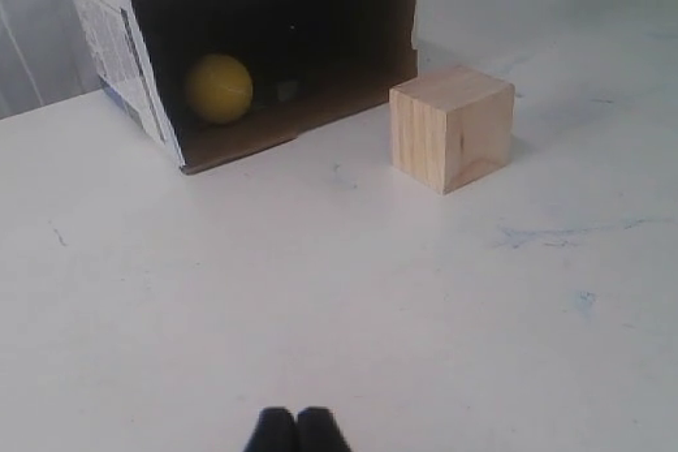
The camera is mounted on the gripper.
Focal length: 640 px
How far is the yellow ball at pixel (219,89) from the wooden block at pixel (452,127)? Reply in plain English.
The yellow ball at pixel (219,89) and the wooden block at pixel (452,127) are 206 millimetres apart.
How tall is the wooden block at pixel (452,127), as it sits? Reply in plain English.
As it sits, the wooden block at pixel (452,127) is 62 millimetres tall.
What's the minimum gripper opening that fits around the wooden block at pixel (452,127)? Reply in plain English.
The estimated width of the wooden block at pixel (452,127) is 81 millimetres.
